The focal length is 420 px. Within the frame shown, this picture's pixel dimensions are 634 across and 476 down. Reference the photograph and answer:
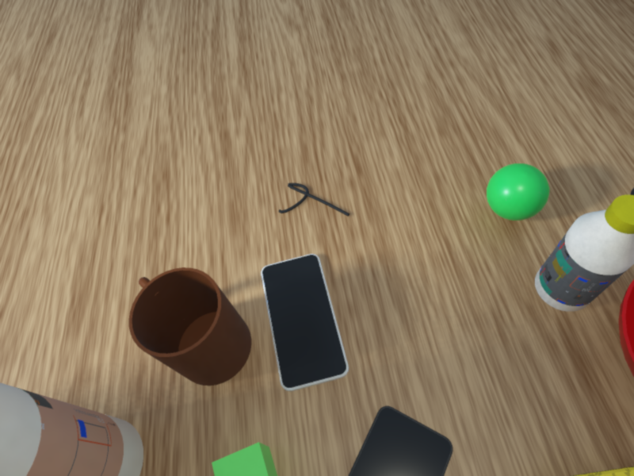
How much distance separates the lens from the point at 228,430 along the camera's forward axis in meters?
0.43

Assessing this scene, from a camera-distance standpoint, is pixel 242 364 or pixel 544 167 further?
pixel 544 167

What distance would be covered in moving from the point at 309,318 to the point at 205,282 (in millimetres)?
124

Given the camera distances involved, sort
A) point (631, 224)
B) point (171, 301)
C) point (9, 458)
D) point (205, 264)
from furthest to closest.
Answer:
point (205, 264), point (171, 301), point (631, 224), point (9, 458)

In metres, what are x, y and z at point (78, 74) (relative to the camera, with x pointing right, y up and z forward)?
(-0.436, 0.297, 0.774)

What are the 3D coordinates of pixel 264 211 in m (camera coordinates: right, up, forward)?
(-0.070, 0.035, 0.566)

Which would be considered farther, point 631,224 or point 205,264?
point 205,264

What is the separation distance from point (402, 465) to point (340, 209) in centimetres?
29.6

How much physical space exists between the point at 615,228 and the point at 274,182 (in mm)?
395

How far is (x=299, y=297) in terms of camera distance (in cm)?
48.6

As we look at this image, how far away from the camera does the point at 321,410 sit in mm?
429

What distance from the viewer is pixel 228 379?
0.45 meters

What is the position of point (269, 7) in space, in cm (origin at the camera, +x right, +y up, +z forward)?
(-9.1, 44.3, 81.6)

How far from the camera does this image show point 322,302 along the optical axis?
48.0cm

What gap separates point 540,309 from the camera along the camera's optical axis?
45.6 centimetres

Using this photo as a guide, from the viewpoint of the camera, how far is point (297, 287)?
493mm

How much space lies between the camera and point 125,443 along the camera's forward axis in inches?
15.72

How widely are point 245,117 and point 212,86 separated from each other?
4.05 inches

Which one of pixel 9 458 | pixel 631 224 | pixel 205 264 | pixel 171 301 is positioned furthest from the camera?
pixel 205 264

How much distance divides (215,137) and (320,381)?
0.40 m

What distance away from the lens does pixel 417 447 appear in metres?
0.39

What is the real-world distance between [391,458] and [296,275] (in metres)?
0.21

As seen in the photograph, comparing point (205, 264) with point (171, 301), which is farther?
point (205, 264)
